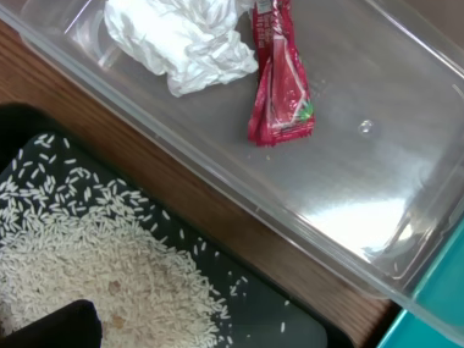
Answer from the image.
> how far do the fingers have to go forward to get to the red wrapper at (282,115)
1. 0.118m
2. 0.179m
2.
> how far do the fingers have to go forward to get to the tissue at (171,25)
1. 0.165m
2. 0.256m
1.
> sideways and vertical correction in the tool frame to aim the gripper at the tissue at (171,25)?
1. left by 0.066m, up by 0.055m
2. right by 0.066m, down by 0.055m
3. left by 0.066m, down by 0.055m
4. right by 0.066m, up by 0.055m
1.
